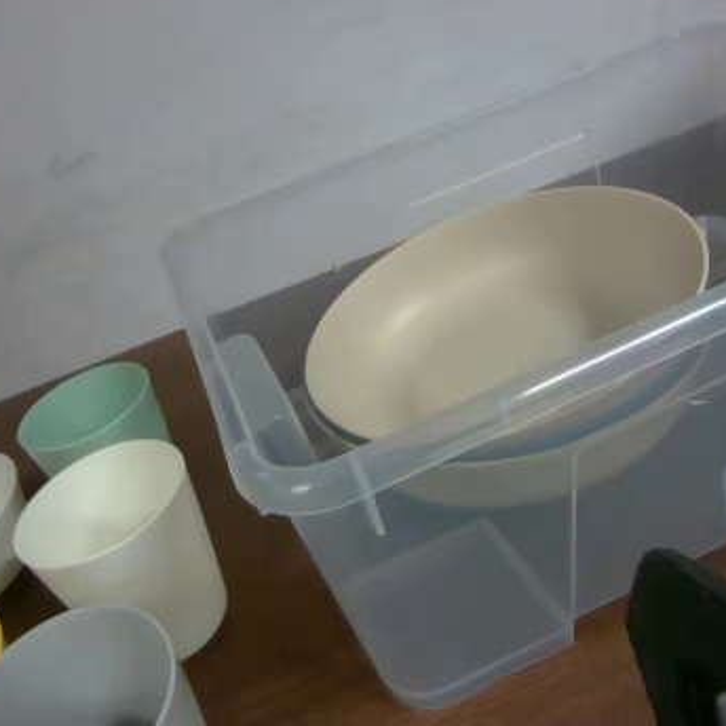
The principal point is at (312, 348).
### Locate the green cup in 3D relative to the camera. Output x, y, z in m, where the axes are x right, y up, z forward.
-0.122, -0.028, 0.404

